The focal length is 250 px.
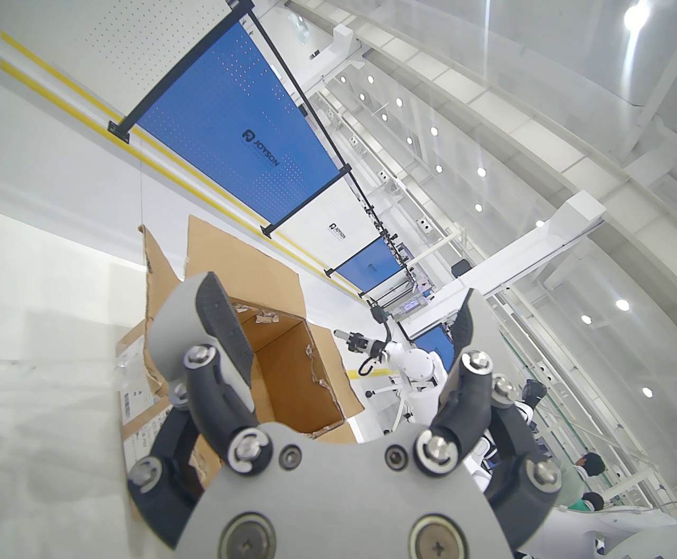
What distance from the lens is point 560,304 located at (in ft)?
25.40

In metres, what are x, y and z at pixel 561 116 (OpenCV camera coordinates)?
(5.579, -4.234, 6.043)

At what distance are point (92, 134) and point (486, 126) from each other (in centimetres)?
928.3

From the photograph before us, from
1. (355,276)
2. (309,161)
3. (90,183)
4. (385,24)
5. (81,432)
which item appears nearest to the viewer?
(81,432)

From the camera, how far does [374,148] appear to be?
979.9cm

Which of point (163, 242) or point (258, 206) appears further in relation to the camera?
point (258, 206)

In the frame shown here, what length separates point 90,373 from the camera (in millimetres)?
318

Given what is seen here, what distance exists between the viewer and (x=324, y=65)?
9163 mm

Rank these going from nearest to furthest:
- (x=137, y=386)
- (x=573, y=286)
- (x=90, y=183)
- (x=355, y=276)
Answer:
(x=137, y=386), (x=90, y=183), (x=355, y=276), (x=573, y=286)

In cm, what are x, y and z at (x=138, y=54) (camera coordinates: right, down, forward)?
(-120.8, -131.4, 134.1)

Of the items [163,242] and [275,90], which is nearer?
[163,242]

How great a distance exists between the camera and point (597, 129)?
17.891ft

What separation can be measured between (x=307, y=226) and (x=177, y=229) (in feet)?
5.41

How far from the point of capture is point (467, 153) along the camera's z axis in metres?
8.43

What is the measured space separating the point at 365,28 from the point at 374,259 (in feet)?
35.57

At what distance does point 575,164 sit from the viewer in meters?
5.82

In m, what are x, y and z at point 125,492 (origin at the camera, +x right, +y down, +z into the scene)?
(-0.263, 0.253, 0.274)

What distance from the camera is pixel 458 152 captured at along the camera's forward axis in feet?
28.60

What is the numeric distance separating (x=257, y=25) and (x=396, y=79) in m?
10.47

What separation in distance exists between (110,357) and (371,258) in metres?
4.06

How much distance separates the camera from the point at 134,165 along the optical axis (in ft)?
5.09

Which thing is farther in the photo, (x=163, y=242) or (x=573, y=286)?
(x=573, y=286)

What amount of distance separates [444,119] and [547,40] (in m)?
3.48
